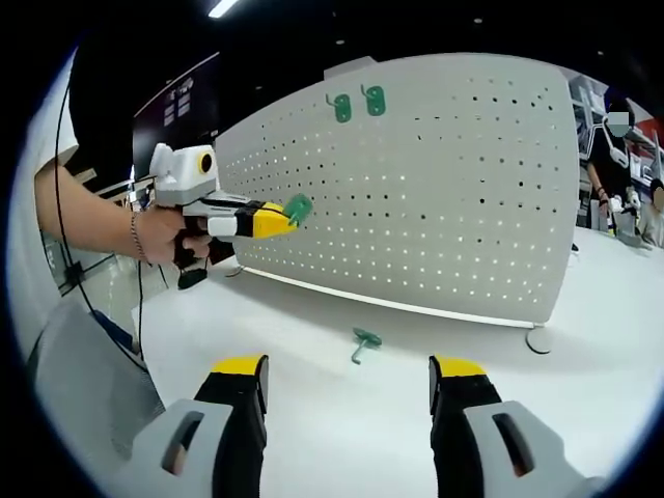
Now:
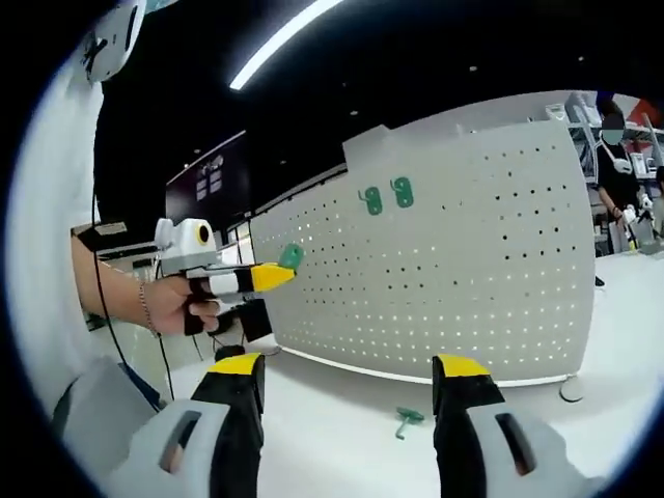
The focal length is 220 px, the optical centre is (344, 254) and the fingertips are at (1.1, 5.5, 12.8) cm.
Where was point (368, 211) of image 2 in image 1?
[336, 117]
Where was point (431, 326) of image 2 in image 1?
[394, 257]
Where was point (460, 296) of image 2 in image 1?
[426, 231]
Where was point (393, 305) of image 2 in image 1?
[355, 227]
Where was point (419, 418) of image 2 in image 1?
[377, 342]
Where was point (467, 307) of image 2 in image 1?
[434, 241]
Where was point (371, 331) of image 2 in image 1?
[333, 259]
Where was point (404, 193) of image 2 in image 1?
[375, 101]
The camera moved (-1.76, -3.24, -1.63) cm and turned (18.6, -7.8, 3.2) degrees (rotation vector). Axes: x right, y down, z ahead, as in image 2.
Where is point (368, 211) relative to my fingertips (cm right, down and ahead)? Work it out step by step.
Match in image 1: (336, 117)
Lens distortion: too large to triangulate
Estimated depth ≈ 34.3 cm
Right of the camera ≈ 3.8 cm
Down from the camera ≈ -6.9 cm
From the fingertips = (right, down, depth) - fingertips = (3.8, -6.9, 34.3) - (1.1, 5.5, 12.8) = (2.7, -12.4, 21.5) cm
Between the fingers? no
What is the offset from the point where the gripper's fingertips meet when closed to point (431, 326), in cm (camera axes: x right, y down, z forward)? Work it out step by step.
Match in image 1: (394, 257)
Lens distortion: too large to triangulate
Estimated depth ≈ 30.3 cm
Right of the camera ≈ 13.1 cm
Down from the camera ≈ 10.9 cm
From the fingertips = (right, down, depth) - fingertips = (13.1, 10.9, 30.3) - (1.1, 5.5, 12.8) = (12.0, 5.4, 17.5) cm
Between the fingers? no
